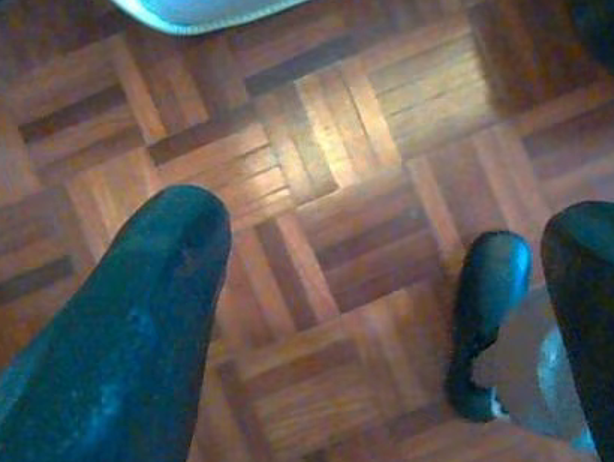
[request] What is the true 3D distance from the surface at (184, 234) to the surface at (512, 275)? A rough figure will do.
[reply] 58 cm
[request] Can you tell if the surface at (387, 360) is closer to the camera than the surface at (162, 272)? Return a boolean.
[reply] False
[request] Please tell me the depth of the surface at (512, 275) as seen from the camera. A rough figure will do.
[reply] 61 cm
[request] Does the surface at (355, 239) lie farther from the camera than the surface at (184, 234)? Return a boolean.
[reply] True
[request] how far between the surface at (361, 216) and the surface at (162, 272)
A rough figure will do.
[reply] 58 cm
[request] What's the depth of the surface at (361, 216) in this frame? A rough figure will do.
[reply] 64 cm
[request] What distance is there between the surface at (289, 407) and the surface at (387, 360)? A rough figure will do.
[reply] 12 cm
